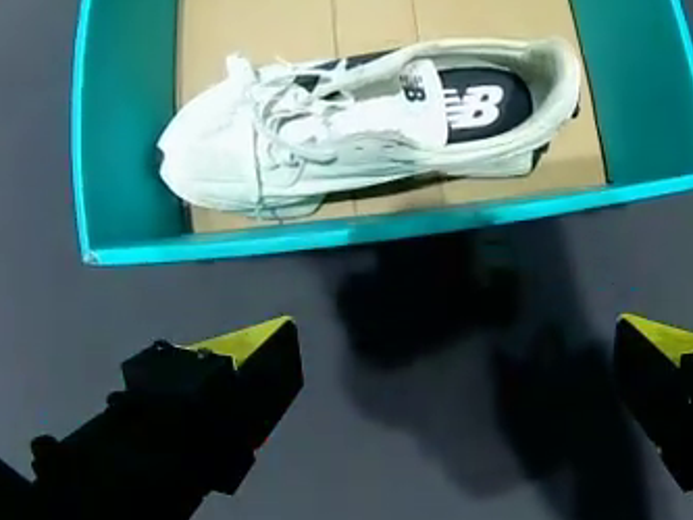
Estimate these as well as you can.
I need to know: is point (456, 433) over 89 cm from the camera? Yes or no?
no
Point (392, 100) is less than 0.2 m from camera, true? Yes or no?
no
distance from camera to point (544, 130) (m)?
0.224 m
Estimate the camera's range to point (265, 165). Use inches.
10.2 in
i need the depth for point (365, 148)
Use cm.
22.3 cm
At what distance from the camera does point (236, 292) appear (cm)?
35.6 cm
